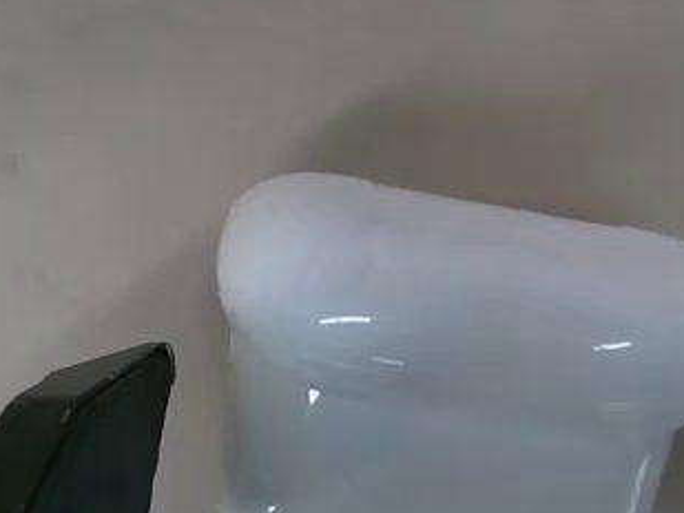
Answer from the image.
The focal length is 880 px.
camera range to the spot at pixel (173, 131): 10.1 centimeters
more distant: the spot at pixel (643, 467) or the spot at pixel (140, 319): the spot at pixel (140, 319)
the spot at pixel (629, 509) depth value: 8.9 centimeters
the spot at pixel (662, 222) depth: 9.6 centimeters
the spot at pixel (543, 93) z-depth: 9.5 centimeters
